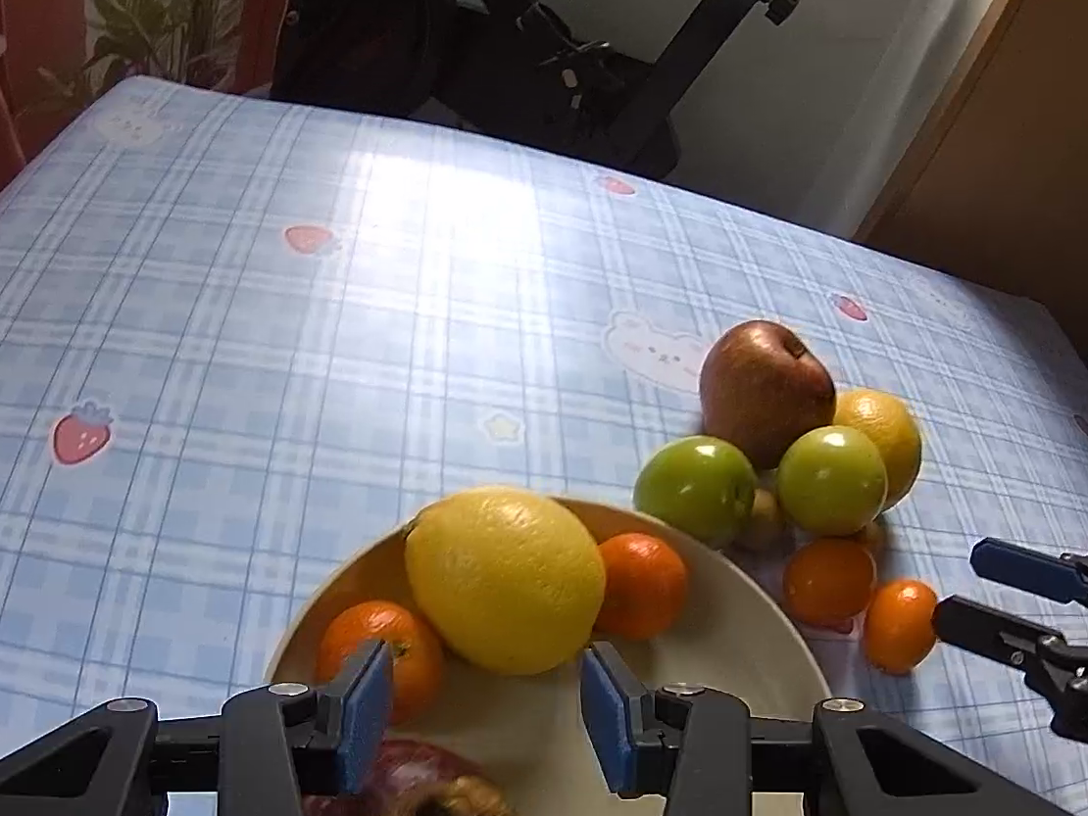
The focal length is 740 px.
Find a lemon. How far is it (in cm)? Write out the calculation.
Pixel: (506, 573)
Opposite edges: (465, 491), (552, 666)
Size in the image = sqrt((552 - 465)^2 + (666 - 491)^2) = 195 px
Real size ≈ 5.9 cm
Distance = focal length * real size / size in the image = 740 * 5.9 / 195 = 22.4 cm
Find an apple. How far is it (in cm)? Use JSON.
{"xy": [696, 485], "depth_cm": 26.2}
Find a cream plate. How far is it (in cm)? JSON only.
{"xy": [729, 640], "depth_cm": 25.8}
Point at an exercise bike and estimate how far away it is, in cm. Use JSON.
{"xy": [380, 33], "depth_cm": 100.9}
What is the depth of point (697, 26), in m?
0.833
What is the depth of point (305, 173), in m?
0.394
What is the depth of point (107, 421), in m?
0.265
